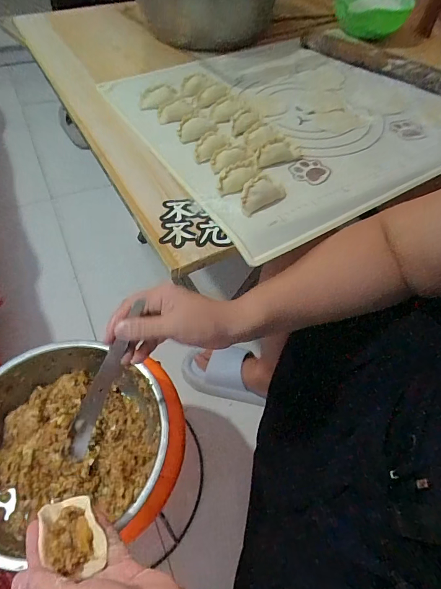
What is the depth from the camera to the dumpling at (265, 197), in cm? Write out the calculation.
Edge pixels: (241, 207), (283, 186)
Real size parallel to the image plane ≈ 5.1 cm
Size in the image = sqrt((283 - 241)^2 + (207 - 186)^2) = 47 px
Focal length ≈ 370 px
Distance = focal length * real size / size in the image = 370 * 5.1 / 47 = 40.1 cm
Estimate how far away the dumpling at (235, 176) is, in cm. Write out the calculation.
Edge pixels: (217, 184), (258, 172)
Real size parallel to the image plane ≈ 4.8 cm
Size in the image = sqrt((258 - 217)^2 + (184 - 172)^2) = 43 px
Distance = focal length * real size / size in the image = 370 * 4.8 / 43 = 41.3 cm
